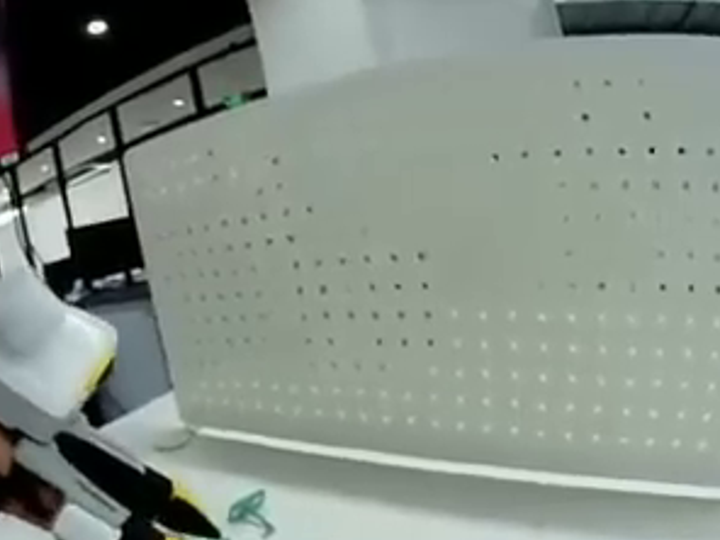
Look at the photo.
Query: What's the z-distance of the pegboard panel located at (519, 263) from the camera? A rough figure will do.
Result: approx. 41 cm
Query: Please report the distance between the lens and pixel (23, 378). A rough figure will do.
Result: approx. 20 cm
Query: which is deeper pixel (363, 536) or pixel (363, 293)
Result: pixel (363, 293)
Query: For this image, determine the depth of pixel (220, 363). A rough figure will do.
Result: approx. 57 cm
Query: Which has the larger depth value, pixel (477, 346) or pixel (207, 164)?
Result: pixel (207, 164)
